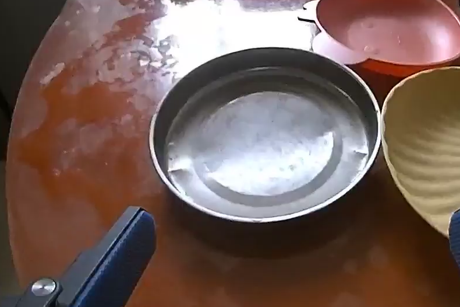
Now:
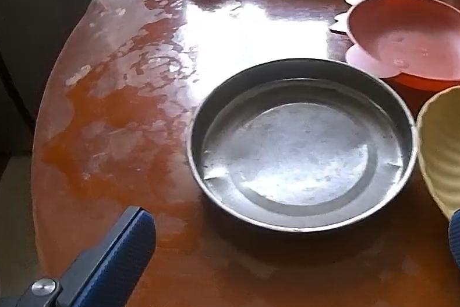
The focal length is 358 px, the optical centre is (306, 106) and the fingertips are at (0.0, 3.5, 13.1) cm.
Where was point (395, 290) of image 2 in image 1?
[360, 282]
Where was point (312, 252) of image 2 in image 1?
[275, 243]
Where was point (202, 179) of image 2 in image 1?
[165, 172]
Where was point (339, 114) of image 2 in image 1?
[305, 102]
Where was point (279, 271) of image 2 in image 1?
[242, 264]
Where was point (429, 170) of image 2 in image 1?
[394, 157]
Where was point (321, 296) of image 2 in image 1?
[283, 286]
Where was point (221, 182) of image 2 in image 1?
[185, 174]
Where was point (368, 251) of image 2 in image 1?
[334, 242]
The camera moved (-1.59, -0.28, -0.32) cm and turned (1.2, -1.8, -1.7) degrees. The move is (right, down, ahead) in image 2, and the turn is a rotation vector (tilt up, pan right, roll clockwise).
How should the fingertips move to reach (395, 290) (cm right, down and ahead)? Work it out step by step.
Match in image 1: (360, 282)
Lens distortion: too large to triangulate
Depth by eye ≈ 16.0 cm
Right of the camera ≈ 4.5 cm
Down from the camera ≈ 9.3 cm
Offset = (right, down, depth) - fingertips = (4.5, 9.3, 16.0) - (0.0, 3.5, 13.1) = (4.5, 5.8, 2.9) cm
Would closing now pinch that exact spot? no
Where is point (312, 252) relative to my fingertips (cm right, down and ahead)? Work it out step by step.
Match in image 1: (275, 243)
Lens distortion: too large to triangulate
Depth by eye ≈ 17.7 cm
Right of the camera ≈ 0.3 cm
Down from the camera ≈ 7.6 cm
Offset = (right, down, depth) - fingertips = (0.3, 7.6, 17.7) - (0.0, 3.5, 13.1) = (0.3, 4.1, 4.6) cm
Would closing now pinch that exact spot? no
